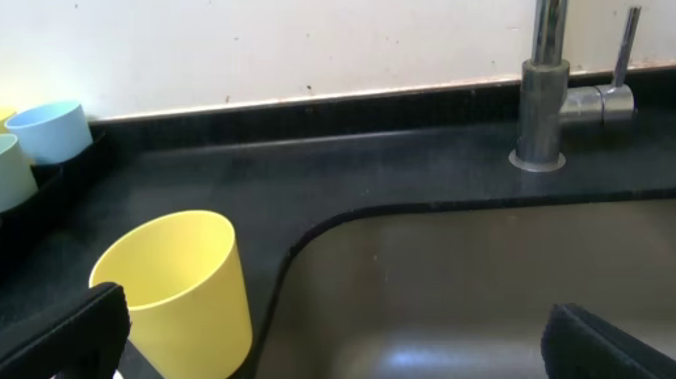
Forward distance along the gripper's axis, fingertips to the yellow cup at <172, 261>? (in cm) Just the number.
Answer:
13.6
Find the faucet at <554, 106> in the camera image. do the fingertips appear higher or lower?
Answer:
lower
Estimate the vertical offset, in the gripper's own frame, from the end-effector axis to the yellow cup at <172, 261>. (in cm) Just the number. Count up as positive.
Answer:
-10.4
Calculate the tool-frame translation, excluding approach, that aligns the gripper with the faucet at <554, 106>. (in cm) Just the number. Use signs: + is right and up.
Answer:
[18.4, -5.5]
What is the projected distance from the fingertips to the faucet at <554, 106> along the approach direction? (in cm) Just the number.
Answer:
28.5
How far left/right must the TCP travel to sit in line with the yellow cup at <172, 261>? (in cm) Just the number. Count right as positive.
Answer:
-10.5
